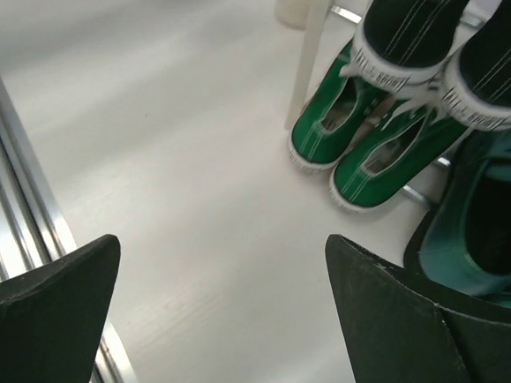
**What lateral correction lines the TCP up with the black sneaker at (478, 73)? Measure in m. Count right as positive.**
0.164

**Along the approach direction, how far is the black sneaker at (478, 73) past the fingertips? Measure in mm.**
122

